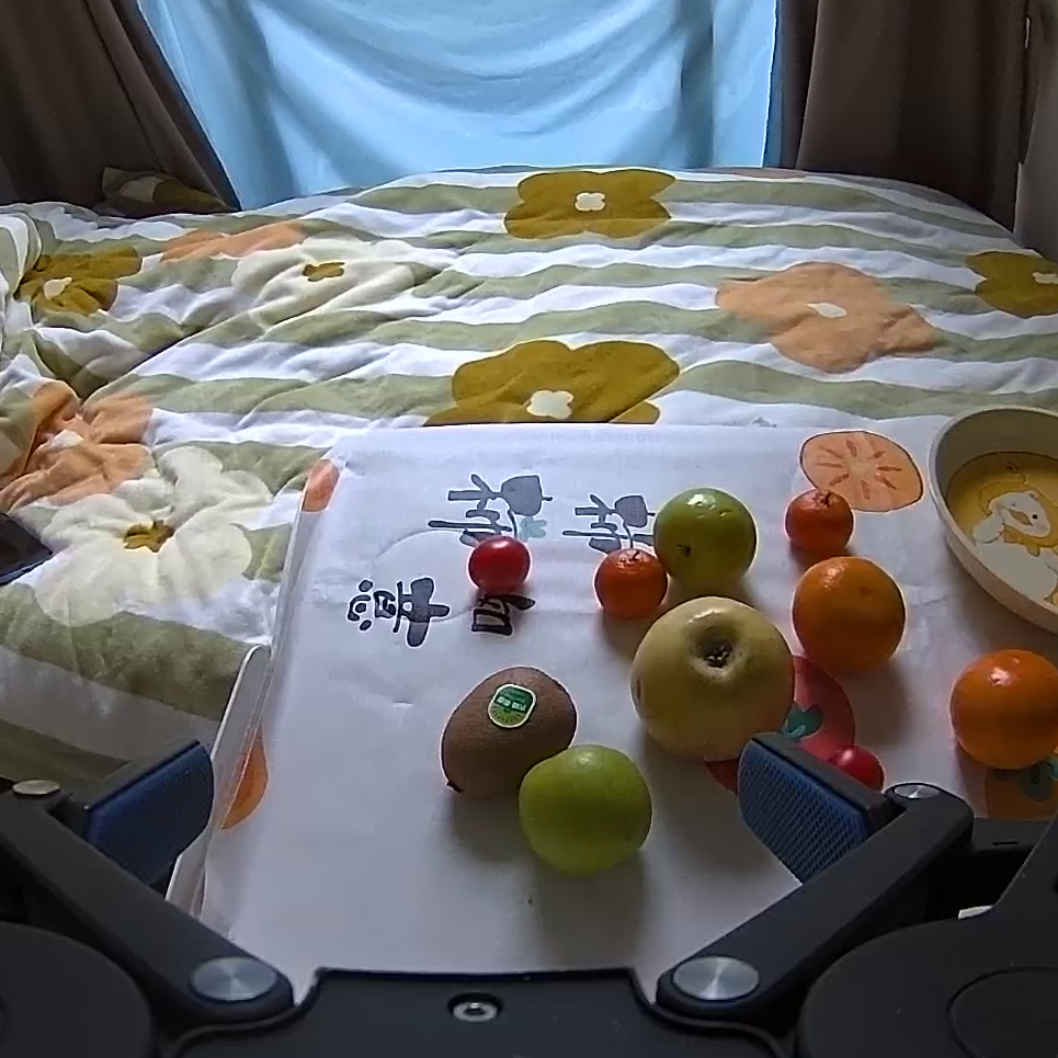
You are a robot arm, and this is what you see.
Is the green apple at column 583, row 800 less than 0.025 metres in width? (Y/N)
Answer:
N
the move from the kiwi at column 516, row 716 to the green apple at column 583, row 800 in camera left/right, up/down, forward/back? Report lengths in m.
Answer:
right by 0.024; down by 0.026; back by 0.038
